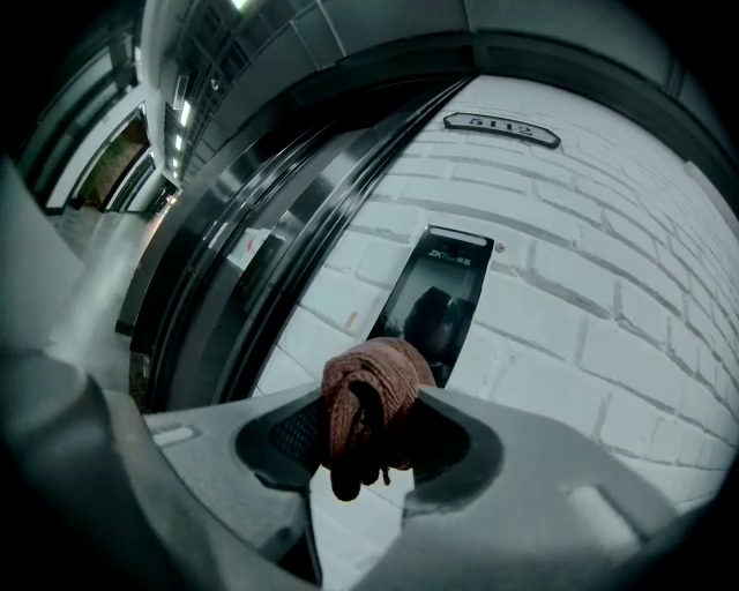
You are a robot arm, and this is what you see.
- What's the camera's distance to the point at 300,309?
- 21.2 centimetres
- how far away is the cloth from the camera in this shot
- 7.5 centimetres
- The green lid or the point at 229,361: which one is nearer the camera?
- not found
- What depth would a depth sensor at the camera report for the point at 470,341?
- 14.0 centimetres
